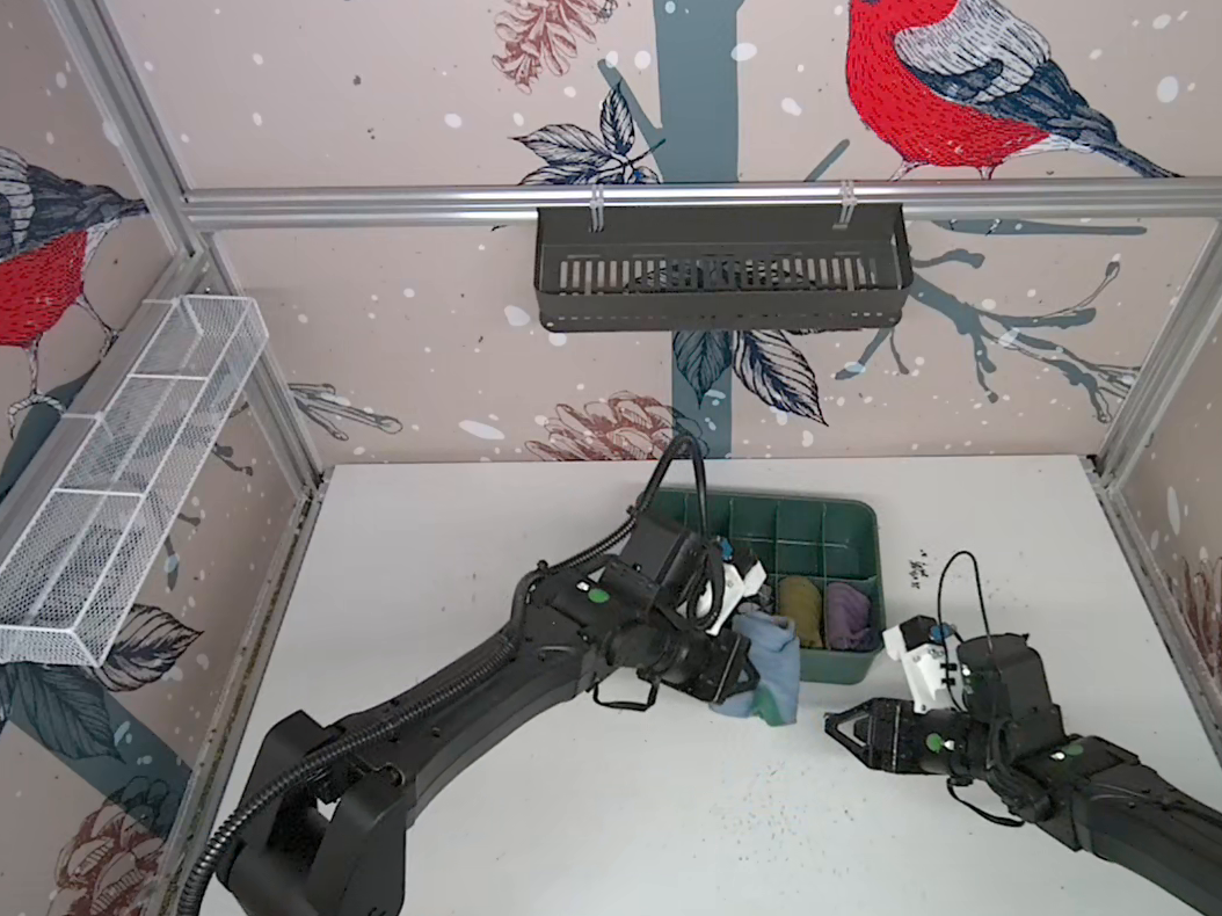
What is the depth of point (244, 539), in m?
1.16
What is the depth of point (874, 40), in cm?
85.3
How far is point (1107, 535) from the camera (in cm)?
115.3
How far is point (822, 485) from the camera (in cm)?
121.7
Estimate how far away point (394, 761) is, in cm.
47.0
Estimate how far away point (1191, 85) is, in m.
0.87
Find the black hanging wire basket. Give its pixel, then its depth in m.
(644, 267), 1.075 m
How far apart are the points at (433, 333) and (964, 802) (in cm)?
83.9
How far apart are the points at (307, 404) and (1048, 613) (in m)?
1.03
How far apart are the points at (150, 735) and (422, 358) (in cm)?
55.2
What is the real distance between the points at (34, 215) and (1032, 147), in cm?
99.8
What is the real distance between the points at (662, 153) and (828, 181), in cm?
18.9
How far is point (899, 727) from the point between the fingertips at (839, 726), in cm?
10.9
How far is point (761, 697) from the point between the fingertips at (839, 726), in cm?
11.0
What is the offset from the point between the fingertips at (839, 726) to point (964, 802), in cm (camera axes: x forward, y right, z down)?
-10.9, 8.8, 4.4
